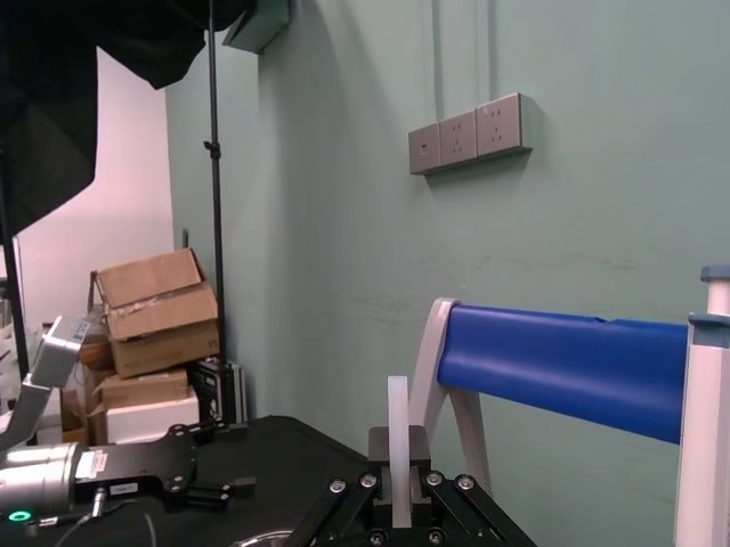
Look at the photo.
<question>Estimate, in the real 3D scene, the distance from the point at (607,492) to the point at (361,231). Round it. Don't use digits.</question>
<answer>seventy-four centimetres</answer>
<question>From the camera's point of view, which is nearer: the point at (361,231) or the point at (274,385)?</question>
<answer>the point at (361,231)</answer>
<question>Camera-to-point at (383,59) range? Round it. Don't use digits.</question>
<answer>one hundred one centimetres</answer>
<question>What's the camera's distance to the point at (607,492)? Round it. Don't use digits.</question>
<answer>sixty-eight centimetres</answer>
